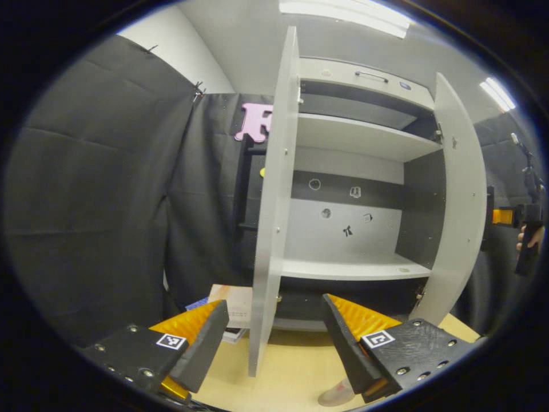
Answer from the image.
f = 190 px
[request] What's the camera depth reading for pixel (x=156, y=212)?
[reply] Approximately 82.4cm
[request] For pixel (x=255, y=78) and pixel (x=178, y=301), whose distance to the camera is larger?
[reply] Pixel (x=255, y=78)
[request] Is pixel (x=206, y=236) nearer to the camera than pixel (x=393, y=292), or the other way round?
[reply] Pixel (x=393, y=292)
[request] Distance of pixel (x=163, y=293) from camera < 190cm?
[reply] Yes
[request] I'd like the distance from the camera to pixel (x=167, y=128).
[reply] Approximately 83.1cm
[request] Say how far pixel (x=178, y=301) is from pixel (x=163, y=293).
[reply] Approximately 11.2cm
